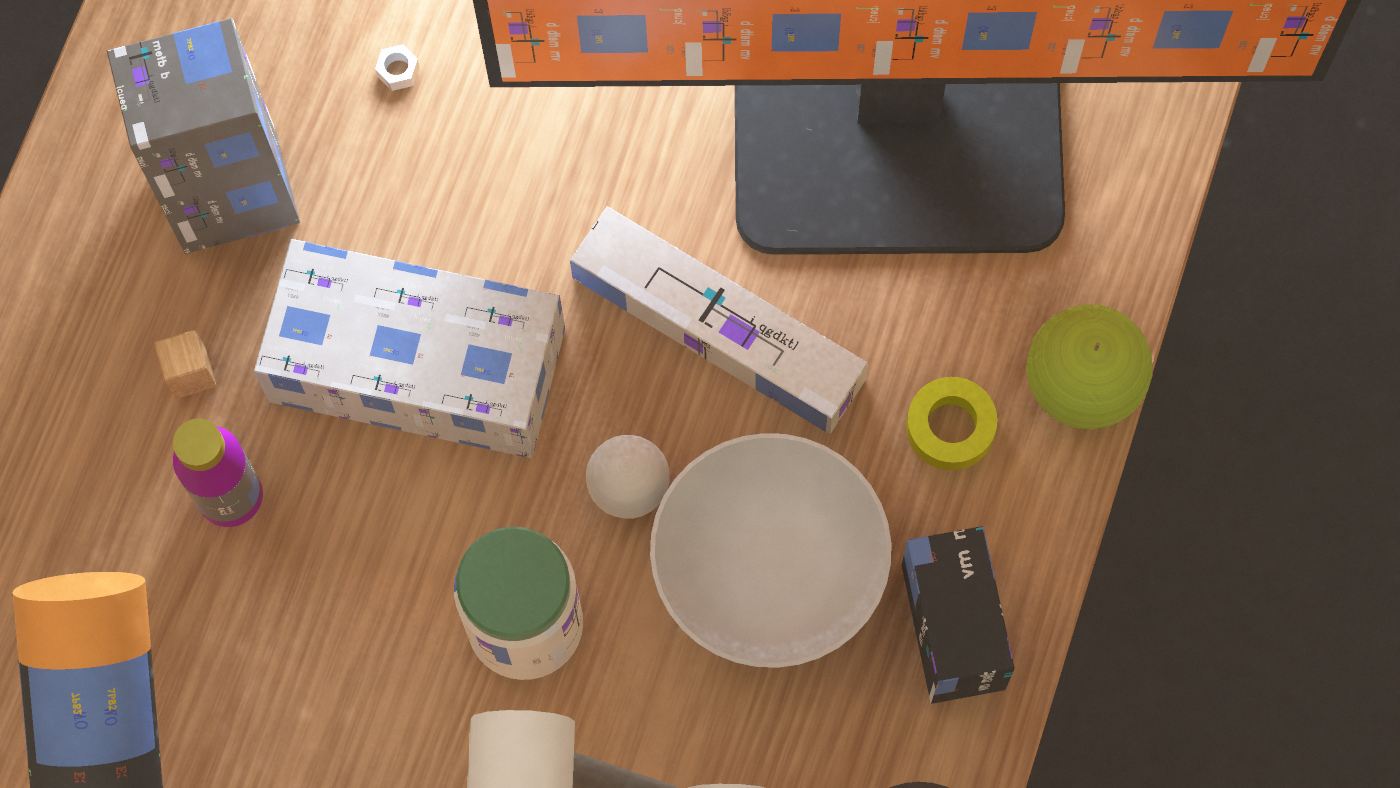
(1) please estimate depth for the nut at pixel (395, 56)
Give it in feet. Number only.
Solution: 6.7
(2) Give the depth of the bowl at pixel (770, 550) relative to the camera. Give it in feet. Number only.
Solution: 6.4
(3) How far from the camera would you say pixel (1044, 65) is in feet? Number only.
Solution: 6.3
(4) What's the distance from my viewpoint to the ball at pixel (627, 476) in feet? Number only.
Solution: 6.3
